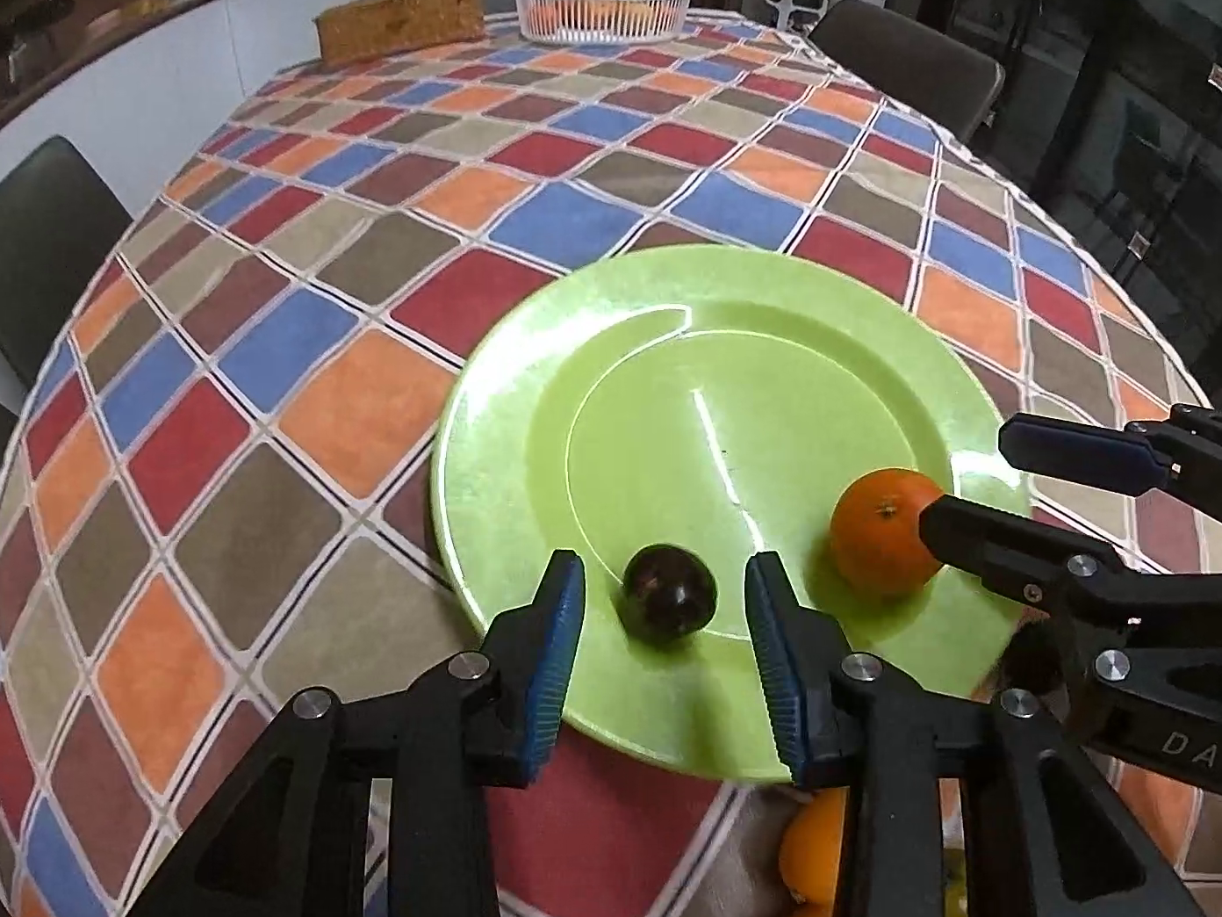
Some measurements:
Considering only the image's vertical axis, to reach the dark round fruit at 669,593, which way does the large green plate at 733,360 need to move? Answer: Down
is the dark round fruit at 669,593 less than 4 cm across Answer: Yes
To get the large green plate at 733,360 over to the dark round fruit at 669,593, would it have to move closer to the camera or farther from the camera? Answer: Closer
